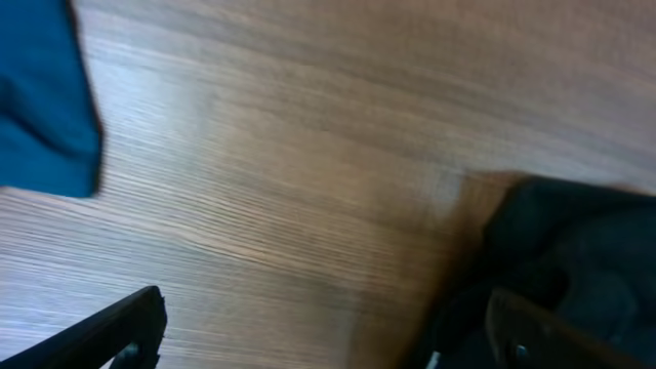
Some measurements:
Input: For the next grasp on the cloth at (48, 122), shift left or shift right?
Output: Left
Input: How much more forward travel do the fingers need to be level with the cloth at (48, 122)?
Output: 11.5 centimeters
